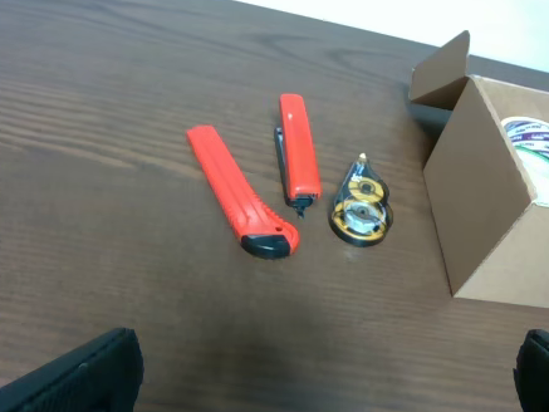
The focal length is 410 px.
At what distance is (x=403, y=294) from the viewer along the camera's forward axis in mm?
268

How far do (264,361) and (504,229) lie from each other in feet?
0.512

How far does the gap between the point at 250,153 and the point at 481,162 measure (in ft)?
0.595

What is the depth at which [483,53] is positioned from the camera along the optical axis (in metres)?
0.570

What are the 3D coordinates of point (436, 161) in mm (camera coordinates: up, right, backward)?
(38, 139, -336)

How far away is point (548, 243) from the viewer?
8.66 inches

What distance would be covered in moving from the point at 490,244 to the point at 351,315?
96 millimetres

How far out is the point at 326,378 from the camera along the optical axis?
224 mm

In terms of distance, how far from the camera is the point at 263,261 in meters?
0.274

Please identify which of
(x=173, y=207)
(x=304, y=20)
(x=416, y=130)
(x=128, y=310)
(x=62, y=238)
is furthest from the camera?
(x=304, y=20)

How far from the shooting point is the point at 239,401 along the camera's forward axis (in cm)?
21.2

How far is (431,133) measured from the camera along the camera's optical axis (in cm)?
40.9

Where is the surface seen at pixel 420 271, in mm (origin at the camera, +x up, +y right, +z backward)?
(-48, 105, -283)

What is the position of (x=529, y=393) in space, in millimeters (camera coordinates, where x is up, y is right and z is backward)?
(-42, 57, -83)

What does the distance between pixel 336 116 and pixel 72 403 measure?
1.195 ft

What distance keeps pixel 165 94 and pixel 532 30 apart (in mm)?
511

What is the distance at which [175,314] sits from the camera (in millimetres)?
241

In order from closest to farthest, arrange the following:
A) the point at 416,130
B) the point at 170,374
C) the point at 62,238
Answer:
the point at 170,374 → the point at 62,238 → the point at 416,130

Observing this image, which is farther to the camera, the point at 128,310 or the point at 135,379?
the point at 128,310

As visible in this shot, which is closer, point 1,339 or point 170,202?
point 1,339

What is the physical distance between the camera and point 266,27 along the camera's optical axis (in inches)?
20.42

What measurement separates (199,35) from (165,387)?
1.269ft
